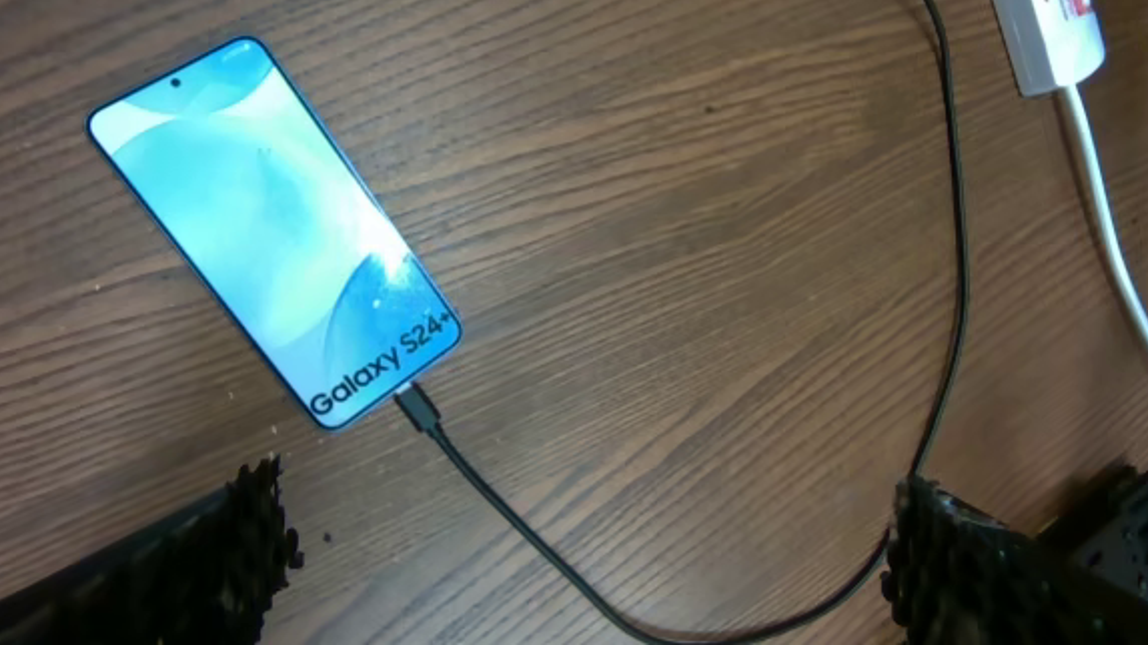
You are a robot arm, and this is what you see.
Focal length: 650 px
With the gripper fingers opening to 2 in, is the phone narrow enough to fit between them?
no
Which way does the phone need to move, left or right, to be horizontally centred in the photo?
right
